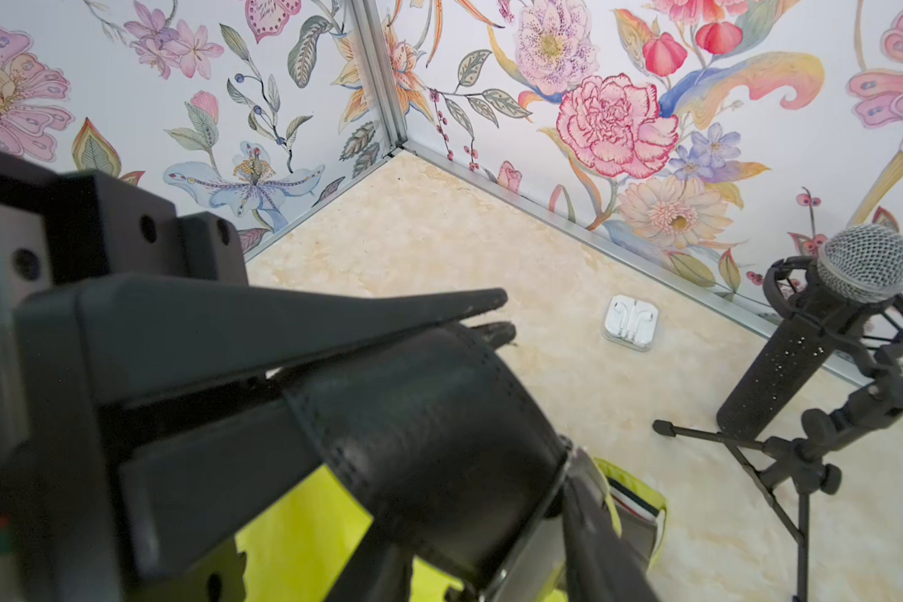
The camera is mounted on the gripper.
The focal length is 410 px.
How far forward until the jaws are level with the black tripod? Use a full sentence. Along the gripper's pointing direction, the black tripod lies ahead of the fingertips by 127 millimeters.
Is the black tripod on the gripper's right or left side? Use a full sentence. In this image, the black tripod sits on the gripper's right.
